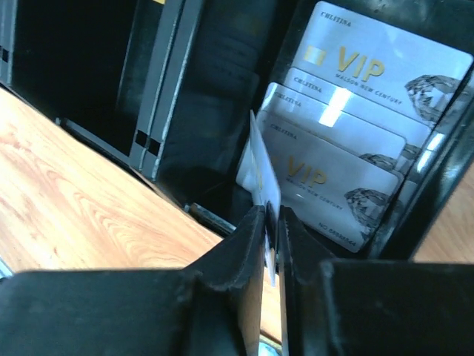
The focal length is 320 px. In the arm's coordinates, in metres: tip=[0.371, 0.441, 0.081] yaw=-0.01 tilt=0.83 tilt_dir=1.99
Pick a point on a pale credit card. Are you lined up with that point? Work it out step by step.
Pale credit card: at (360, 137)
Spot straight below the gripper: (298, 193)
Gap right in the picture ≈ 0.038 m
Gap up in the picture ≈ 0.034 m
Picture right, in the arm's axes = (cos(yaw), sin(yaw)) = (cos(-0.01), sin(-0.01)) = (1.000, -0.010)
Picture up, in the arm's axes = (-sin(yaw), cos(yaw)) = (0.010, 1.000)
Move = gap right · picture right + gap up · picture up = 0.038 · (1.000, -0.010) + 0.034 · (0.010, 1.000) = (0.038, 0.034) m
Goal = tip + move = (0.371, 0.441) + (0.038, 0.034) = (0.409, 0.475) m
Length of the move = √(0.038² + 0.034²) = 0.051 m
Lined up (within 0.02 m)? 0.051 ≥ 0.02, so no
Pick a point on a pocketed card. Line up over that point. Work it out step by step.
Pocketed card: at (401, 70)
Spot straight below the gripper: (298, 193)
Gap right in the picture ≈ 0.057 m
Gap up in the picture ≈ 0.070 m
Picture right, in the arm's axes = (cos(yaw), sin(yaw)) = (cos(-0.01), sin(-0.01)) = (1.000, -0.010)
Picture up, in the arm's axes = (-sin(yaw), cos(yaw)) = (0.010, 1.000)
Move = gap right · picture right + gap up · picture up = 0.057 · (1.000, -0.010) + 0.070 · (0.010, 1.000) = (0.058, 0.069) m
Goal = tip + move = (0.371, 0.441) + (0.058, 0.069) = (0.429, 0.510) m
Length of the move = √(0.058² + 0.069²) = 0.090 m
Lined up before the move (within 0.02 m)? 0.090 ≥ 0.02, so no
